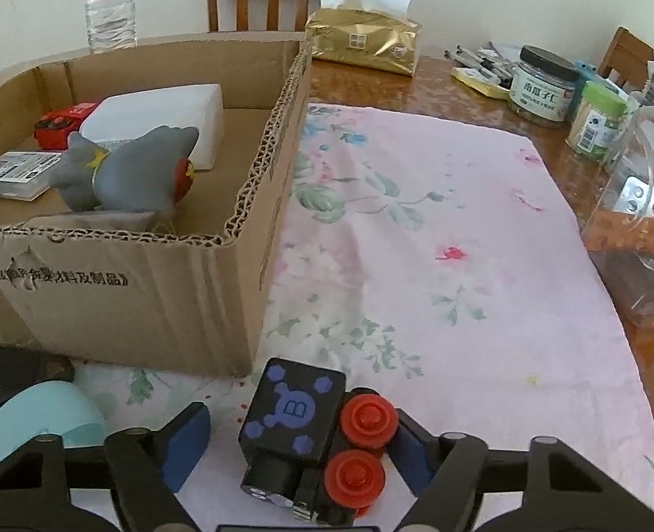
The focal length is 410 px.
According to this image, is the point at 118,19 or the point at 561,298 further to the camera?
the point at 118,19

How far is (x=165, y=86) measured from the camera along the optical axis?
0.31 meters

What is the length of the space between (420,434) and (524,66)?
426 millimetres

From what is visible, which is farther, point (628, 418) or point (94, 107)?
point (94, 107)

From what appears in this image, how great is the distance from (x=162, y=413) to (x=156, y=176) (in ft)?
0.35

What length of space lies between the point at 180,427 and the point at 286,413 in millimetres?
38

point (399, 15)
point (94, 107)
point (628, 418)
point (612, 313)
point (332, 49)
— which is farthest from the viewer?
point (332, 49)

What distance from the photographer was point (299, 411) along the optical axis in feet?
0.43

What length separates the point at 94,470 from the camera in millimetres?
74

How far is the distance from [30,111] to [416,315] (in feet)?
1.18

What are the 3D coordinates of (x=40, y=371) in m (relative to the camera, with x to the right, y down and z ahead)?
(-0.125, 0.043, 0.146)

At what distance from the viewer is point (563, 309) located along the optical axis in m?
0.21

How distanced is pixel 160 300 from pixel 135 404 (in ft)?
0.20

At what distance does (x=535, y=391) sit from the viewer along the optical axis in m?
0.17

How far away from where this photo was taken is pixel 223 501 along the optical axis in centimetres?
13.0

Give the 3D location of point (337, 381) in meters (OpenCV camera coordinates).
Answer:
(0.004, 0.040, 0.140)

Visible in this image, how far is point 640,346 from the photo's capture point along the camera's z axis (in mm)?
200

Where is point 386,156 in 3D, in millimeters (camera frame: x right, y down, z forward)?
(44, -82, 302)

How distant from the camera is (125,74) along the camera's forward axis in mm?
296

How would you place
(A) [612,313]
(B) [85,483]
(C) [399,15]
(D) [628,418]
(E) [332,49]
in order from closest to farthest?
(B) [85,483], (D) [628,418], (A) [612,313], (C) [399,15], (E) [332,49]

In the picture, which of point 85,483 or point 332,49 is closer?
point 85,483

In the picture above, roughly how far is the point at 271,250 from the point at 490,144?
0.830 ft

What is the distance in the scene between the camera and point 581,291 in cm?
22.3
